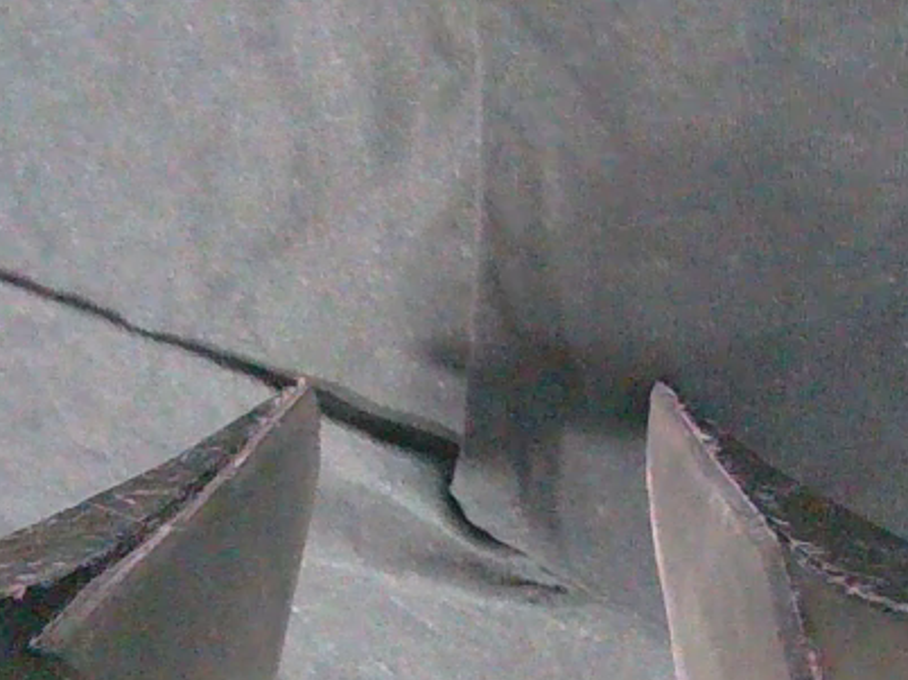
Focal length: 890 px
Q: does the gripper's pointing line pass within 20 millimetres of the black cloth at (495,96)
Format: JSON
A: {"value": false}
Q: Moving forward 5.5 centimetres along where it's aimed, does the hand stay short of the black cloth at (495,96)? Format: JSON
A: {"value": false}
